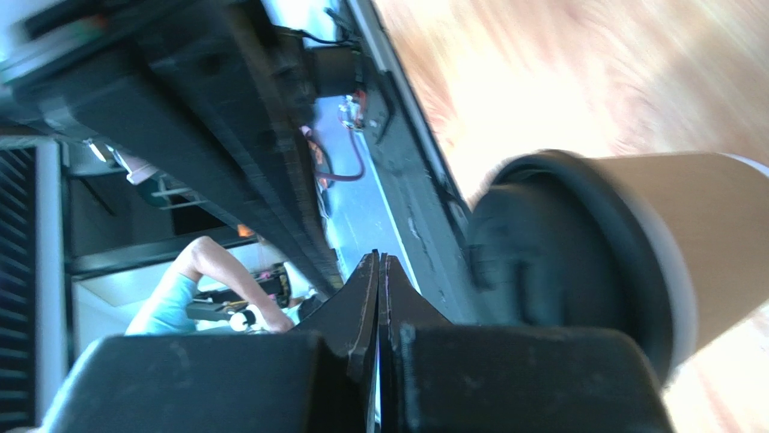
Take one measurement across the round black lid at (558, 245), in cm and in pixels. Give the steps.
Actual size ≈ 6.4 cm
Edges: (473, 213), (666, 286)
Size in pixels = √((666 - 473)² + (286 - 213)²) = 206 px
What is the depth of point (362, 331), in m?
0.075
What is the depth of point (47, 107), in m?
0.096
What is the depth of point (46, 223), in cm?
337.6
